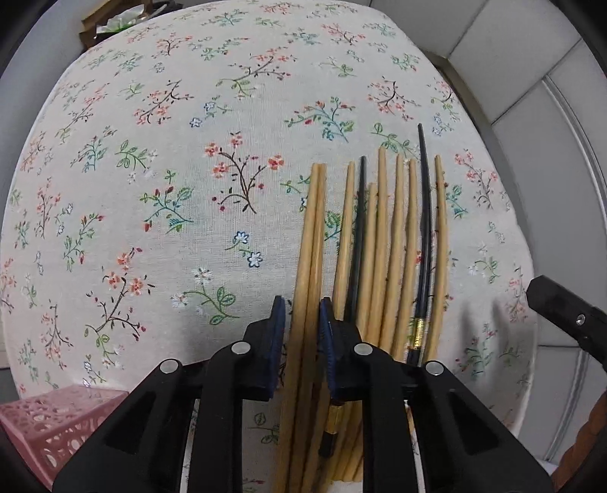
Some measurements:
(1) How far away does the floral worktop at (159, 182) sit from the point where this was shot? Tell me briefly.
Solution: Somewhere near 13.0 centimetres.
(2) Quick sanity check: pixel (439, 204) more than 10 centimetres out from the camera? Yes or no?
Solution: Yes
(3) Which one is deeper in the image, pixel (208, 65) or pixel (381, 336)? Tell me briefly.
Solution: The farther one is pixel (208, 65).
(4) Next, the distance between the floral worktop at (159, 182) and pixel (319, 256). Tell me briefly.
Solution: That's roughly 11.5 centimetres.
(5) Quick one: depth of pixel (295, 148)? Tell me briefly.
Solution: I'd say 14.6 centimetres.
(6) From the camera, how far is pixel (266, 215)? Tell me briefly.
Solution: 13.5 centimetres from the camera.
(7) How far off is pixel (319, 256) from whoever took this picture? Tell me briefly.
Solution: The camera is 13.3 centimetres from pixel (319, 256).
